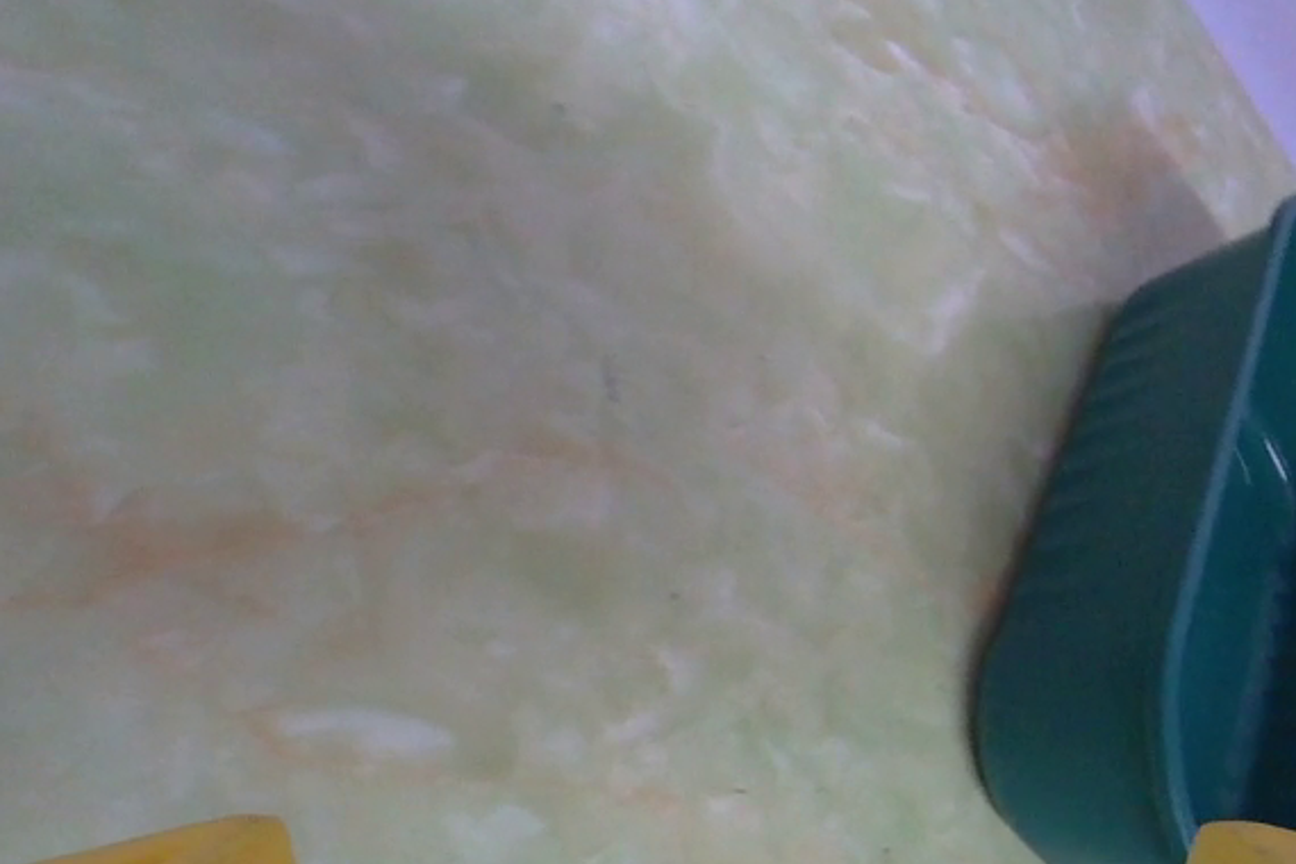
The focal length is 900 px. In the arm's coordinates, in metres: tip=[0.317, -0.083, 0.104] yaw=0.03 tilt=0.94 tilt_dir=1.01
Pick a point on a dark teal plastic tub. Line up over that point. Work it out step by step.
Dark teal plastic tub: at (1219, 644)
Where the gripper would land: (445, 774)
Error right in the picture ≈ 0.286 m
Error up in the picture ≈ 0.043 m
Picture right, in the arm's axes = (cos(yaw), sin(yaw)) = (cos(0.03), sin(0.03)) = (1.000, 0.030)
Picture up, in the arm's axes = (-sin(yaw), cos(yaw)) = (-0.030, 1.000)
Move = error right × picture right + error up × picture up = 0.286 × (1.000, 0.030) + 0.043 × (-0.030, 1.000) = (0.285, 0.052) m
Goal = tip + move = (0.317, -0.083) + (0.285, 0.052) = (0.602, -0.031) m
Length of the move = √(0.285² + 0.052²) = 0.290 m
Already lined up (within 0.02 m)? 0.290 ≥ 0.02, so no
